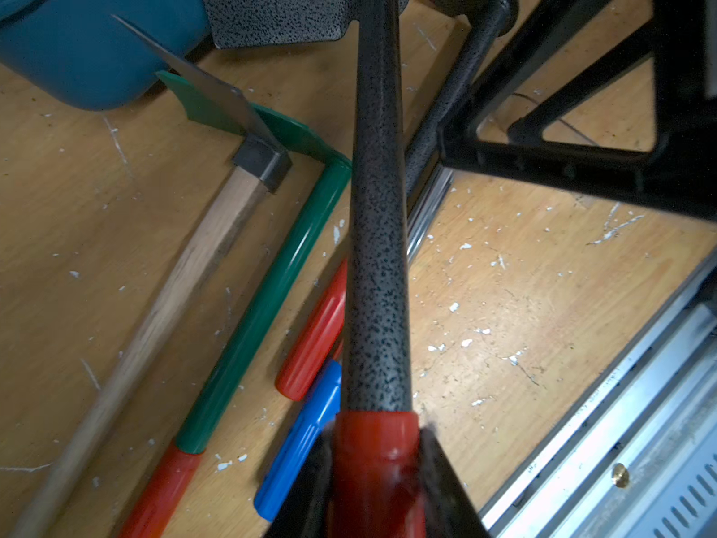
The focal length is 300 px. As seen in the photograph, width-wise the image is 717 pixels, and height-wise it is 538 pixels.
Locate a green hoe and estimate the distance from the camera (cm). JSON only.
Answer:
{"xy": [264, 303], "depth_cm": 22.7}

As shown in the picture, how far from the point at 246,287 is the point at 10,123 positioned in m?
0.229

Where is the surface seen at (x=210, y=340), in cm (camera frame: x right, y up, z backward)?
(-11.8, -5.4, -24.4)

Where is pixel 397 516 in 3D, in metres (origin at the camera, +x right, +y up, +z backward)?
(0.010, -0.058, -0.075)

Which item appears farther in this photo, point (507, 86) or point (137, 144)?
point (137, 144)

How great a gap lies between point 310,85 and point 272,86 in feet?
0.107

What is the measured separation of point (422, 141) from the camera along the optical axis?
9.40 inches

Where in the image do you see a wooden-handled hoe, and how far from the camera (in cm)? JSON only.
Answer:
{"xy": [189, 265], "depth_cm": 22.5}

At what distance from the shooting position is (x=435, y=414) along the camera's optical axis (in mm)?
244

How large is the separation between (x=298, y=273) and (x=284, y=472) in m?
0.172

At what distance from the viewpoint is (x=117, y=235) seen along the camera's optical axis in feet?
0.814

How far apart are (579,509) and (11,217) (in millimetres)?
503

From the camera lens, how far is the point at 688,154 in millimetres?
62

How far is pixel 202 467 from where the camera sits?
23.5cm

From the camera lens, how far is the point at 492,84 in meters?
0.092

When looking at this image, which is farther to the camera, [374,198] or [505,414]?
[505,414]

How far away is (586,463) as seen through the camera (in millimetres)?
241

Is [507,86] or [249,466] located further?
[249,466]

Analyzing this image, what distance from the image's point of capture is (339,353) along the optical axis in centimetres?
22.8
